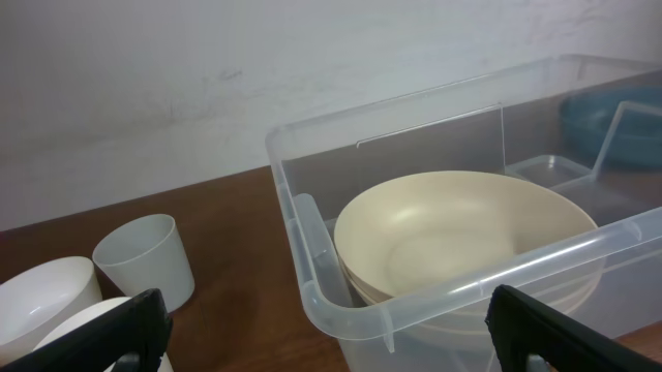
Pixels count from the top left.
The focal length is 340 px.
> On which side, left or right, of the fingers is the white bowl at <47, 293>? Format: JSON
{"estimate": "left"}
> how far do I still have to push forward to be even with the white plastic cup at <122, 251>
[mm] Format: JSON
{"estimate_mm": 202}
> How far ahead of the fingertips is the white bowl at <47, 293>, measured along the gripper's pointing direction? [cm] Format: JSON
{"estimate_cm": 20.7}
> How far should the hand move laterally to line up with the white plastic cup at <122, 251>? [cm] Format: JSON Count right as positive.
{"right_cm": -21.2}
